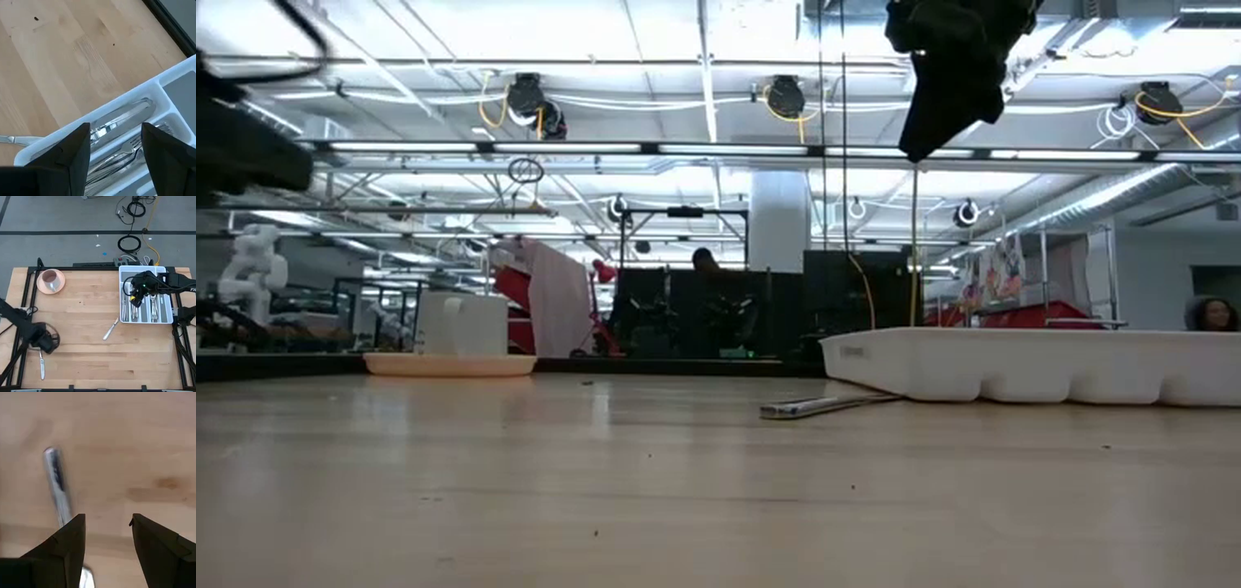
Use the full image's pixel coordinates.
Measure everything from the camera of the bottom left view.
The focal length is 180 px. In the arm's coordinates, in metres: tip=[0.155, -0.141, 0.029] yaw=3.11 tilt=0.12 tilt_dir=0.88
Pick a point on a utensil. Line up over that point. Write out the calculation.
Utensil: pixel (57, 485)
Spot straight below the gripper: (106, 492)
Gap right in the picture ≈ -0.041 m
Gap up in the picture ≈ 0.006 m
Picture right, in the arm's axes = (cos(yaw), sin(yaw)) = (cos(3.11), sin(3.11)) = (-1.000, 0.032)
Picture up, in the arm's axes = (-sin(yaw), cos(yaw)) = (-0.032, -1.000)
Move = gap right · picture right + gap up · picture up = -0.041 · (-1.000, 0.032) + 0.006 · (-0.032, -1.000) = (0.041, -0.007) m
Goal = tip + move = (0.155, -0.141) + (0.041, -0.007) = (0.196, -0.148) m
Distance to move = √(0.041² + (-0.007)²) = 0.042 m
Lined up before moving (within 0.02 m)? 0.042 ≥ 0.02, so no
